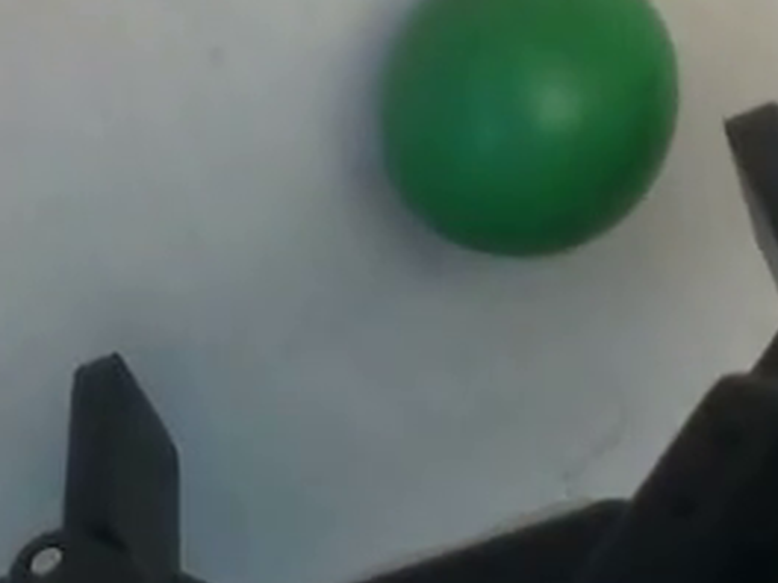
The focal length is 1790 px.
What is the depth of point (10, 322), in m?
0.308
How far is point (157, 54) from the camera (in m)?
0.279
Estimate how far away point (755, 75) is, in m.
0.293
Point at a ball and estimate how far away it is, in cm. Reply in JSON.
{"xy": [531, 95], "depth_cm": 25.6}
